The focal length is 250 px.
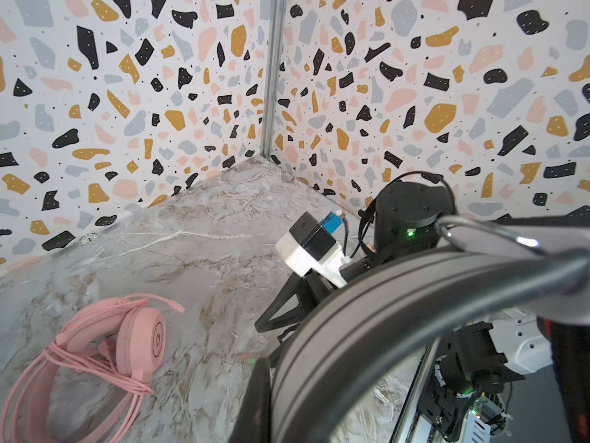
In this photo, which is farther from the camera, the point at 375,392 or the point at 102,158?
the point at 102,158

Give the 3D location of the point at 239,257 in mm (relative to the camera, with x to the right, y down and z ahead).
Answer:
(-137, 85, 597)

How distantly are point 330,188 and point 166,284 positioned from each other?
0.585m

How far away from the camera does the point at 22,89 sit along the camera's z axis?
38.9 centimetres

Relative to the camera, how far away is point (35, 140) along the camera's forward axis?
429 millimetres

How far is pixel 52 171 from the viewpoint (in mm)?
469

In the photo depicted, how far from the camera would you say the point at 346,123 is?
745mm

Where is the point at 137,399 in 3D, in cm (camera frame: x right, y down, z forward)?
(-23.6, 24.8, 34.6)

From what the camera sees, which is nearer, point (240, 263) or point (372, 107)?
point (240, 263)

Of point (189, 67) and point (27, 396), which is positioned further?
point (189, 67)

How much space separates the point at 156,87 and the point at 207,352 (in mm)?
542

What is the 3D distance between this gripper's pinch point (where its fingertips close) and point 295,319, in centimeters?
22.0

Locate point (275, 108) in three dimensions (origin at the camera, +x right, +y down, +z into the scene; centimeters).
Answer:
(-7.1, -36.0, 87.0)

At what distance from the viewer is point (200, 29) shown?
22.51 inches

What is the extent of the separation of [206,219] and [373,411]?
545 mm

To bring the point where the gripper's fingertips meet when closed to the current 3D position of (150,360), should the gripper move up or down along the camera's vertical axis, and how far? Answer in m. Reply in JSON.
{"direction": "down", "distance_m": 0.144}

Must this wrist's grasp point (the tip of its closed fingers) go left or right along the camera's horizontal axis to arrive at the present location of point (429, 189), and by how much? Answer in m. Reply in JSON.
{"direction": "right", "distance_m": 0.136}

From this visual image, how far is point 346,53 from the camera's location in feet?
2.193

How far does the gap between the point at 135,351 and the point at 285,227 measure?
43.6cm

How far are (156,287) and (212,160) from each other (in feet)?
1.381

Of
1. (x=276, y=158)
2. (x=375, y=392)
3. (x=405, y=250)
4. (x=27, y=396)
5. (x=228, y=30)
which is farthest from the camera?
(x=276, y=158)

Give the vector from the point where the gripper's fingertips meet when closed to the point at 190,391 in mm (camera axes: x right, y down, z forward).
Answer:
(-172, 214, 307)

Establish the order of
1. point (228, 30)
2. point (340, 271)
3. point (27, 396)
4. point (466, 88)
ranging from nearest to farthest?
point (340, 271) < point (27, 396) < point (466, 88) < point (228, 30)

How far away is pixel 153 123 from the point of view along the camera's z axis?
22.99 inches

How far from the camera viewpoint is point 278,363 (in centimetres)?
7.3

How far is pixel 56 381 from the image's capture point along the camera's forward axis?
1.223ft

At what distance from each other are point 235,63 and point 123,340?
0.665 meters
